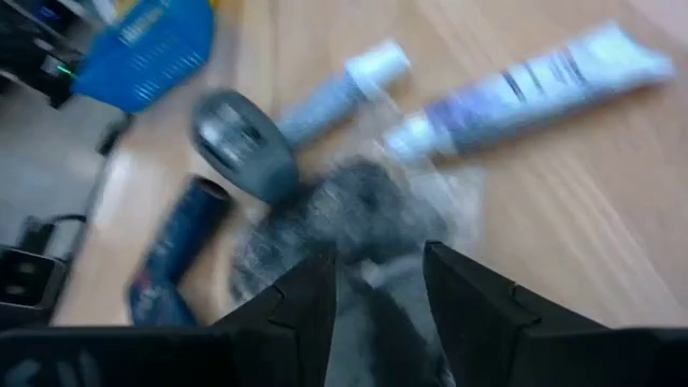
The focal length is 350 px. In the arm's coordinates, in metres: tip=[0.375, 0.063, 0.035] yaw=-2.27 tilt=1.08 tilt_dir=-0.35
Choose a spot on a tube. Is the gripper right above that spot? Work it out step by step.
Tube: at (603, 65)
Going straight down, the gripper lands at: (417, 284)
Error right in the image ≈ 0.084 m
Error up in the image ≈ 0.066 m
Image right, in the arm's axes = (cos(yaw), sin(yaw)) = (cos(-2.27), sin(-2.27)) = (-0.644, -0.765)
Image up, in the arm's axes = (-sin(yaw), cos(yaw)) = (0.765, -0.644)
Move = error right × image right + error up × image up = 0.084 × (-0.644, -0.765) + 0.066 × (0.765, -0.644) = (-0.004, -0.107) m
New position = tip + move = (0.375, 0.063) + (-0.004, -0.107) = (0.371, -0.044) m
Length of the move = √((-0.004)² + (-0.107)²) = 0.107 m
Lined up (within 0.02 m)? 0.107 ≥ 0.02, so no
